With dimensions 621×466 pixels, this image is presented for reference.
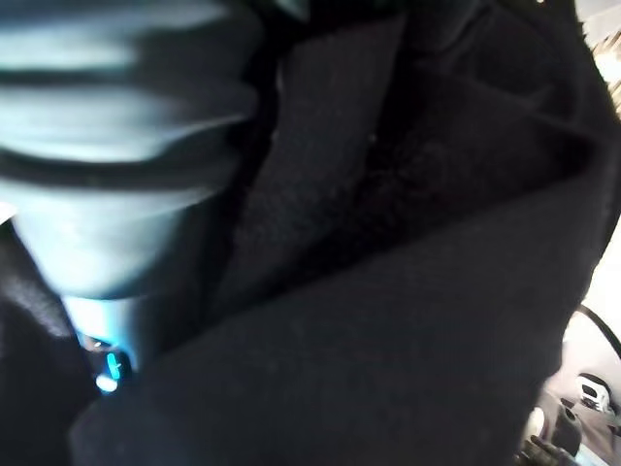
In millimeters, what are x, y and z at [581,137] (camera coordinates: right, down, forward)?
(58, -22, 62)

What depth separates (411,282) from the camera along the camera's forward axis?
0.182 feet

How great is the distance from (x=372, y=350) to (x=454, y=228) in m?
0.028

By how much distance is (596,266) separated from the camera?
0.068m

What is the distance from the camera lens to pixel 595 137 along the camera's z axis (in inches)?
2.53

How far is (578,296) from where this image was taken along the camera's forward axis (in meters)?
0.062

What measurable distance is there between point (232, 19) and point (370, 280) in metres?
0.047

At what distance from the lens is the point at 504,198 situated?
0.198 feet

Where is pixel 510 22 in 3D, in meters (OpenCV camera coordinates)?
(0.048, -0.050, 0.068)

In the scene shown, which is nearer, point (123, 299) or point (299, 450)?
point (299, 450)

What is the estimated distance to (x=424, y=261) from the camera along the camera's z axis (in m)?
0.056

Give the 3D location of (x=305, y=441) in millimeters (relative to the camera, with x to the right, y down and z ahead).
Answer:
(1, 29, 47)

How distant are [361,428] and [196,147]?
5.3cm

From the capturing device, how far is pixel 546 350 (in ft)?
0.192

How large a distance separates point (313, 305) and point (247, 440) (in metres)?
0.023

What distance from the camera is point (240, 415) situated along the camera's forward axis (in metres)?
0.048

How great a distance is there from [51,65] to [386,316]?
6.2 centimetres

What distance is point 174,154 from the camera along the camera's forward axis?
5.2 cm

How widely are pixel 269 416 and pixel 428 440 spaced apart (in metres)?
0.027
